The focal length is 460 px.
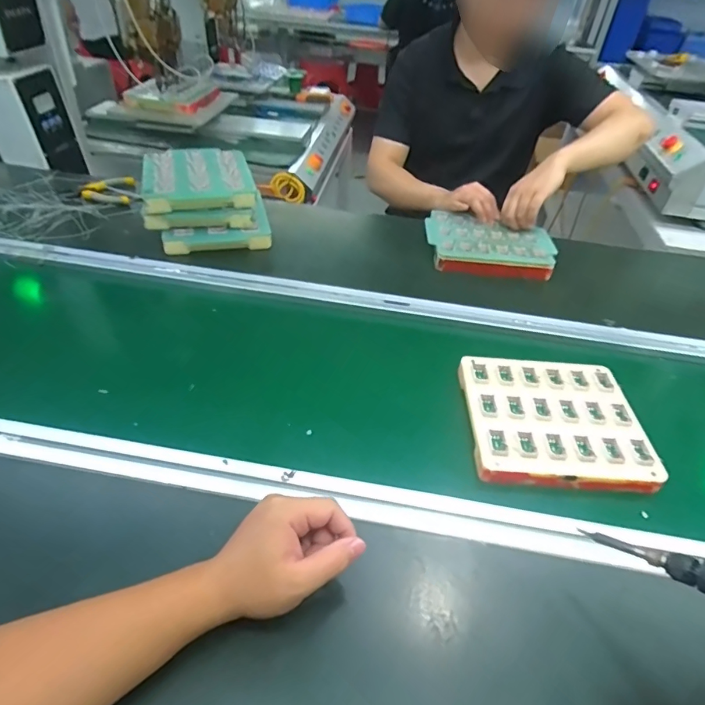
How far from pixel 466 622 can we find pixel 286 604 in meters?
0.19

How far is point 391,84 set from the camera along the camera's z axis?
1.09 metres

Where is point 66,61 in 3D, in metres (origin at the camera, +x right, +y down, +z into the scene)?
(-0.630, -0.641, 1.021)

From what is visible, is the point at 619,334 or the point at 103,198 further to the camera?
the point at 103,198

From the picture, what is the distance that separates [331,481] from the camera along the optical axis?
1.572 ft

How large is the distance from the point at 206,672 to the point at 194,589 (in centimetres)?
7.9

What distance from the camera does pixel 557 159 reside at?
827 millimetres

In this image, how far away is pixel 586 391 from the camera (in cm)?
58.4

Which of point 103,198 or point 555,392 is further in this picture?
point 103,198

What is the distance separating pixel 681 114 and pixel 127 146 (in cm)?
128.5

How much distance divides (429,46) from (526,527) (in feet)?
3.30

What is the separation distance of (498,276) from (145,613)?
701 mm

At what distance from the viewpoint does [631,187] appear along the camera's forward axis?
1.09m

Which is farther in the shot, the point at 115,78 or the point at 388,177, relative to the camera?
the point at 115,78

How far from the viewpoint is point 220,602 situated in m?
0.34

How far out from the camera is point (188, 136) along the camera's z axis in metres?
1.19

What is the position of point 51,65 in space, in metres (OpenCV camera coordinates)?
(-0.634, -0.605, 0.977)

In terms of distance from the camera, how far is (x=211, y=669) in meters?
0.36

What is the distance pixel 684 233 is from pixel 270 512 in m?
1.01

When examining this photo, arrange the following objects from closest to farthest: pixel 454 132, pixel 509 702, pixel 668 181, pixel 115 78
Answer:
pixel 509 702 < pixel 668 181 < pixel 454 132 < pixel 115 78

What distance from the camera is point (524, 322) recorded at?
0.70 meters

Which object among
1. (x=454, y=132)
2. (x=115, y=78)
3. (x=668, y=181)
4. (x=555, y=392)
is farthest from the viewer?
(x=115, y=78)

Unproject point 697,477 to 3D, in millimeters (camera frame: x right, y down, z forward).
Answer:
(1096, 396, 1474)
